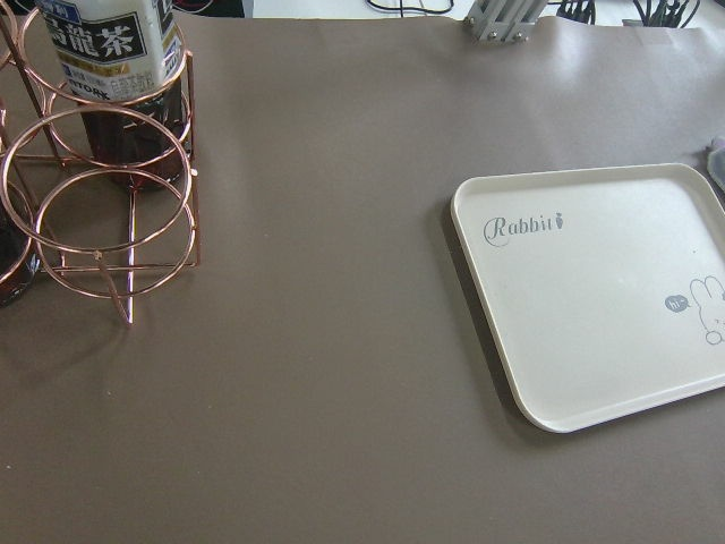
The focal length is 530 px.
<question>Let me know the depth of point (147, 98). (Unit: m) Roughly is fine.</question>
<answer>0.29 m</answer>
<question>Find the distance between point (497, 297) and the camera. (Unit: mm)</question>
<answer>434 mm</answer>
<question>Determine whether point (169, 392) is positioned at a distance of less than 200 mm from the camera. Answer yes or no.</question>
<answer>No</answer>
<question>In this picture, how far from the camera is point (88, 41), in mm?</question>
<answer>249 mm</answer>
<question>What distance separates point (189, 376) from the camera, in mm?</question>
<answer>346 mm</answer>
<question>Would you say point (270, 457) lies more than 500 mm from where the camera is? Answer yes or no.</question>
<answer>No</answer>
